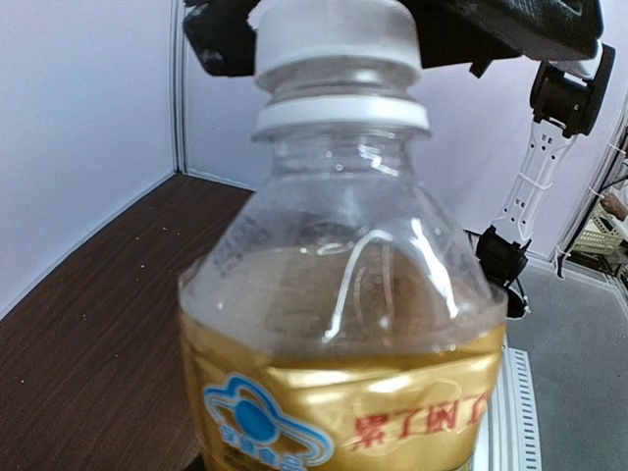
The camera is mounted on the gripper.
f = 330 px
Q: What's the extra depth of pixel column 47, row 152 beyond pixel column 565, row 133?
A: 7.9 centimetres
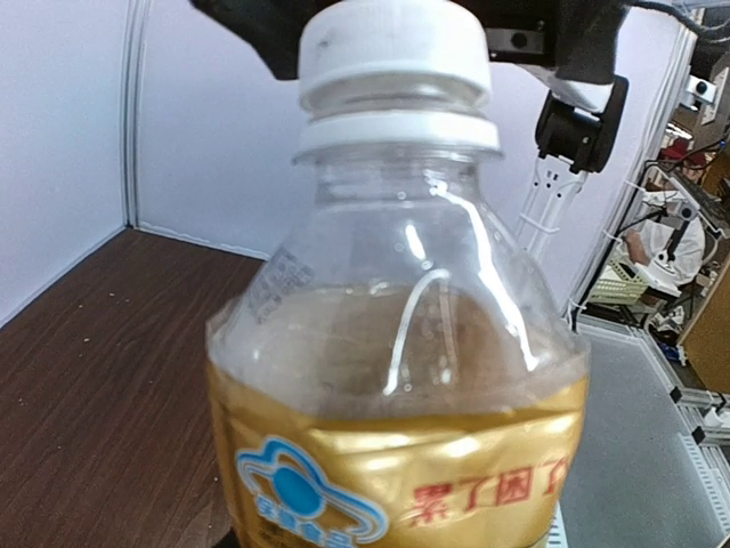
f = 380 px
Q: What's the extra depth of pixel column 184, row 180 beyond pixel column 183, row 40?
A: 14.4 centimetres
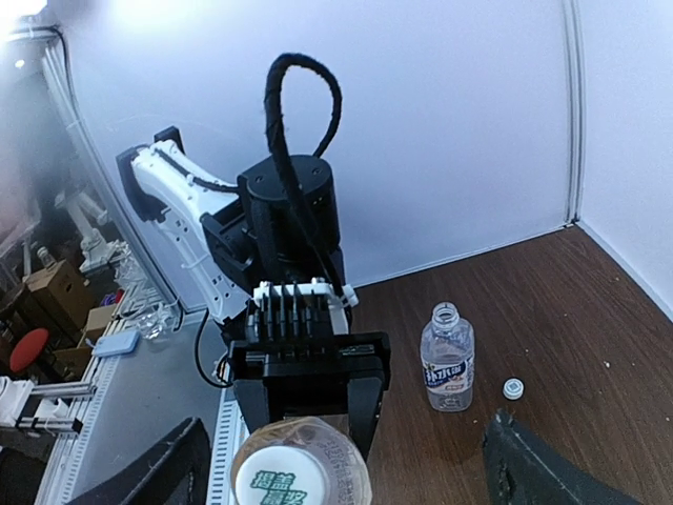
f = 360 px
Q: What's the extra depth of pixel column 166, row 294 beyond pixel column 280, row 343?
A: 64.3 centimetres
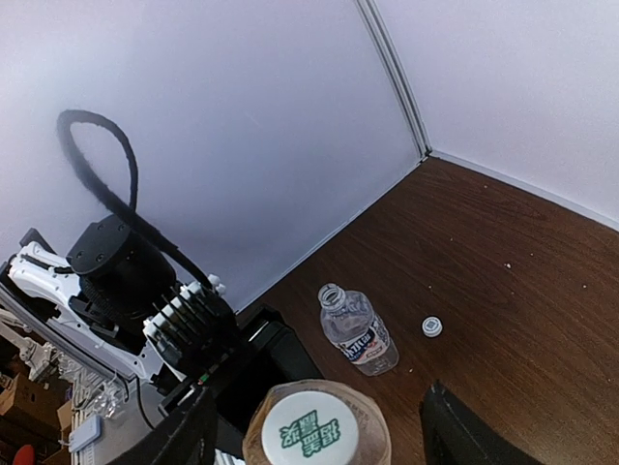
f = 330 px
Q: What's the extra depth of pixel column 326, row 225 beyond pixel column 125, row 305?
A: 59.8 centimetres
